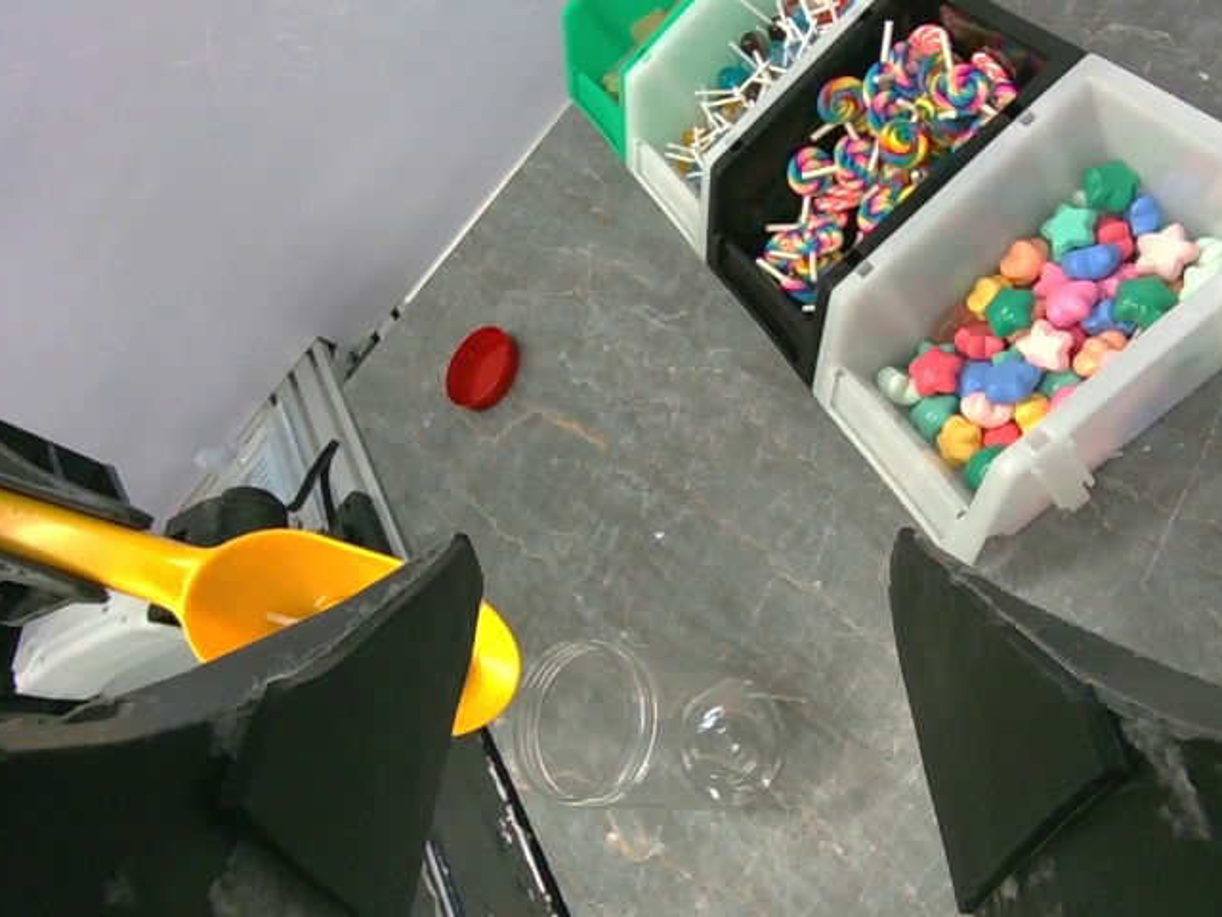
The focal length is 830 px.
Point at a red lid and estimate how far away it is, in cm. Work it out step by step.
Position in the image: (484, 362)
Endpoints: (464, 406), (501, 331)
Size in the image = sqrt((501 - 464)^2 + (406 - 331)^2) = 84 px
Actual size: about 6.2 cm
Distance = focal length * actual size / size in the image = 830 * 6.2 / 84 = 61.3 cm
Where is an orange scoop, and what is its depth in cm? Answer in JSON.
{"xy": [241, 587], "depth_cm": 29.3}
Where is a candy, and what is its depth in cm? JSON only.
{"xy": [1108, 180], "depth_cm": 35.4}
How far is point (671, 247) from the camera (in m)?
0.55
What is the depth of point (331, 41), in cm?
63.6
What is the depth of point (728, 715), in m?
0.41
